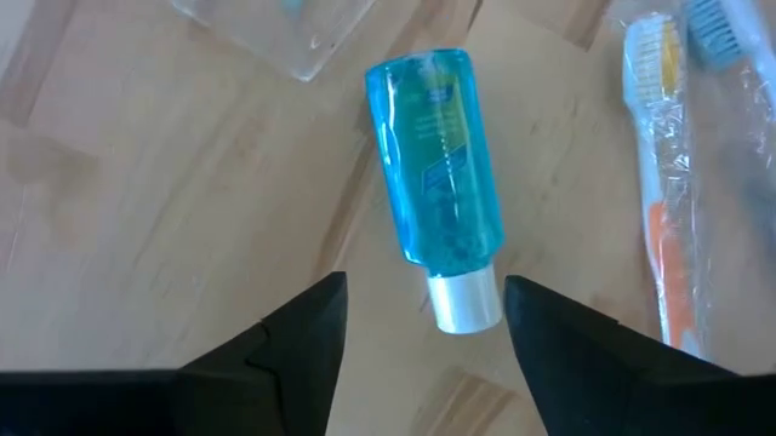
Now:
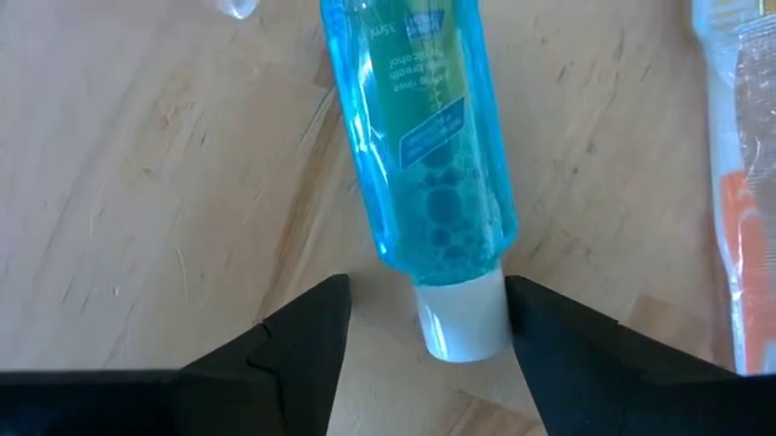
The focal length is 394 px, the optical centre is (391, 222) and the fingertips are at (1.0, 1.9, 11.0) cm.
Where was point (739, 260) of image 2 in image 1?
[661, 268]
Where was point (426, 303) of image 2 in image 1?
[436, 290]
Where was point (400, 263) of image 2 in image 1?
[420, 260]
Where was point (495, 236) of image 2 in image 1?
[488, 241]
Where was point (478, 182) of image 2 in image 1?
[476, 202]
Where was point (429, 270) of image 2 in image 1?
[442, 265]
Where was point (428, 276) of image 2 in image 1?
[441, 269]
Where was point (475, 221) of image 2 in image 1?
[474, 230]
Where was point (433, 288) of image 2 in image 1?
[443, 279]
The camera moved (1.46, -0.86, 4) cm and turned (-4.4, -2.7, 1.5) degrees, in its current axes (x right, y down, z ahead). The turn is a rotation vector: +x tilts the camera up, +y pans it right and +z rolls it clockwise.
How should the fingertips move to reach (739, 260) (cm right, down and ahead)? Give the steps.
Same point in image 1: (661, 268)
Lens distortion: small
With the camera's turn undone = (661, 268) rotated by (4.4, 2.7, -1.5) degrees = (688, 231)
Disparity in x = 688 - 739 = -51 px
Pixels from centre = 688 - 391 = 297 px
Depth = (focal length × move right - pixels from centre × move ahead) / disparity = (394 × 1.46 - 297 × 4) / (-51) = (575.24 - 1188) / (-51) = -612.76 / (-51) = 12.0 cm
Right of the camera = (x - centre x) × depth / focal length = (739 - 391) × 12.0 / 394 = 10.6 cm
Down from the camera = (y - centre y) × depth / focal length = (260 - 222) × 12.0 / 394 = 1.2 cm
Offset = (right, down, depth) - fingertips = (10.6, 1.2, 12.0) - (1.0, 1.9, 11.0) = (9.6, -0.7, 1.0) cm
If I closed now, would that point be between the fingertips? no
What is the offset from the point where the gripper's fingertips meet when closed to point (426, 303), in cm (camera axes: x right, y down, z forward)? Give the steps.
Same point in image 1: (436, 290)
Lens distortion: small
With the camera's turn undone = (436, 290) rotated by (4.4, 2.7, -1.5) degrees = (456, 258)
Disparity in y = 258 - 303 = -45 px
Pixels from centre = 258 - 222 = 36 px
Depth = (focal length × move down - pixels from centre × move ahead) / disparity = (394 × (-0.86) - 36 × 4) / (-45) = (-338.84 - 144) / (-45) = -482.84 / (-45) = 10.7 cm
Right of the camera = (x - centre x) × depth / focal length = (426 - 391) × 10.7 / 394 = 1.0 cm
Down from the camera = (y - centre y) × depth / focal length = (303 - 222) × 10.7 / 394 = 2.2 cm
Offset = (right, down, depth) - fingertips = (1.0, 2.2, 10.7) - (1.0, 1.9, 11.0) = (0.0, 0.3, -0.3) cm
If I closed now, would that point be between the fingertips? yes
